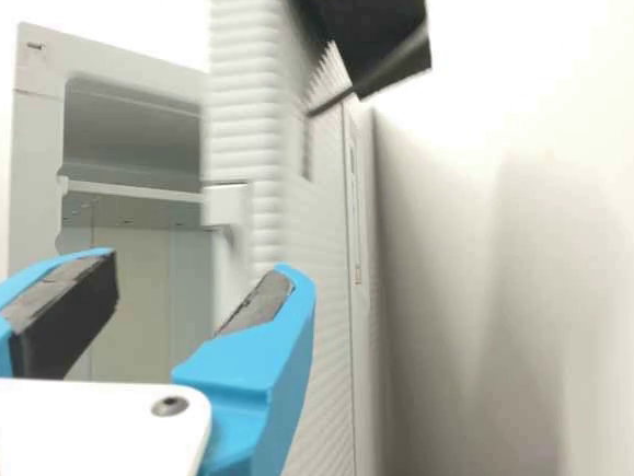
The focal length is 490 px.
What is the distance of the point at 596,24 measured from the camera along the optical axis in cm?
40.4

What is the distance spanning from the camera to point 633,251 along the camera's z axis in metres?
0.38

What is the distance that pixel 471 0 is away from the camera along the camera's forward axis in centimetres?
47.4

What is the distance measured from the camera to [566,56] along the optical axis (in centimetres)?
41.7

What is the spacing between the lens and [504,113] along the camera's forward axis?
44.7 cm

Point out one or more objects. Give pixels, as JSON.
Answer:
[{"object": "door", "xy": [243, 126]}]

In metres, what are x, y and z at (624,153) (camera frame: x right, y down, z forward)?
(0.241, -0.066, 0.384)

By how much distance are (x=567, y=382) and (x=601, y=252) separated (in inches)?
4.28

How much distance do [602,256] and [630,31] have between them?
0.593ft

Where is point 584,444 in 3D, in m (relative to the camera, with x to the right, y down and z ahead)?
(0.211, 0.163, 0.389)

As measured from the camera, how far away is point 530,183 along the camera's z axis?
42.8 centimetres

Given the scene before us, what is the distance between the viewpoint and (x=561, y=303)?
1.335ft

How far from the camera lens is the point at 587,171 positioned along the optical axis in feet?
1.31

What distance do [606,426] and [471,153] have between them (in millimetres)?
251

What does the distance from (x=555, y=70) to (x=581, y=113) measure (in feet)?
0.15
